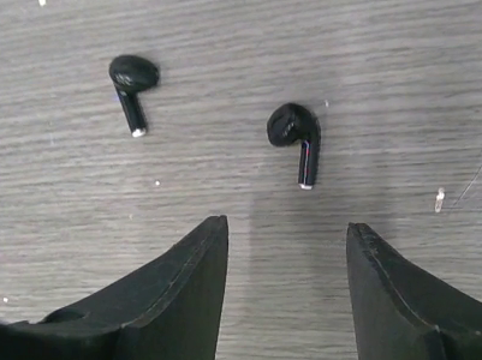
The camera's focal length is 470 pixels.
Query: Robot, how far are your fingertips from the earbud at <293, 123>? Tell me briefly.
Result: The gap from the gripper tips to the earbud at <293, 123> is around 4.4 cm.
